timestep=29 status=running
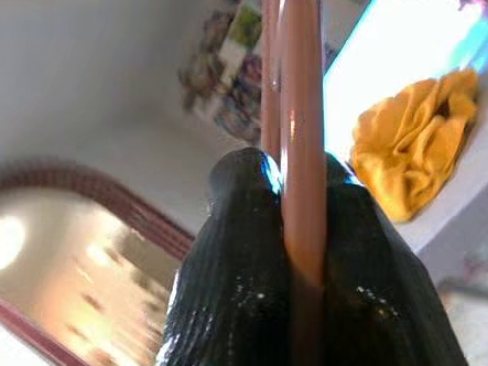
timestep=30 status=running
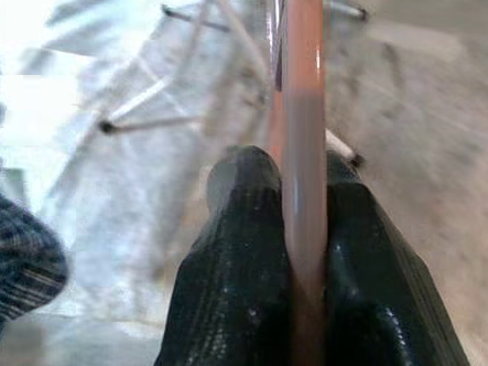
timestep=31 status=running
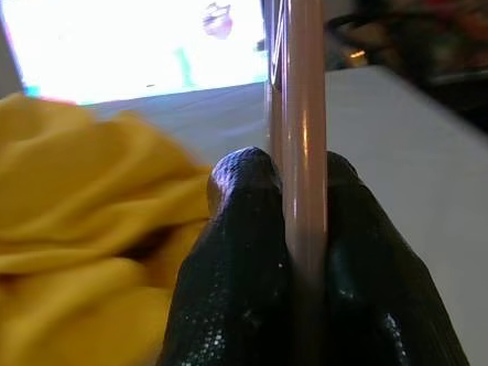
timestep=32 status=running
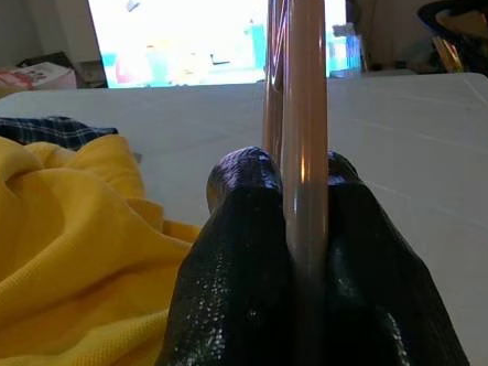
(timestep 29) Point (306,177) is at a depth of 0.065 m.
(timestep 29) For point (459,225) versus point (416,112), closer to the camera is point (459,225).
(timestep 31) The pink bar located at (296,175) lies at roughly 0.064 m from the camera.
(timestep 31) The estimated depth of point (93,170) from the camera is 0.251 m.
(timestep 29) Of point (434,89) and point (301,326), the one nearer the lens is point (301,326).
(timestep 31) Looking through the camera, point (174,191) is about 0.250 m away.
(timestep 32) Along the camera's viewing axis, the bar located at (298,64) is 0.071 m out.
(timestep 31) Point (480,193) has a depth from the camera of 0.327 m.
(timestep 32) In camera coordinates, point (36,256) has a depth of 0.137 m.
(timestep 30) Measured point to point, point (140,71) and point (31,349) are 0.715 m apart.
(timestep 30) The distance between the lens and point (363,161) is 0.934 m.
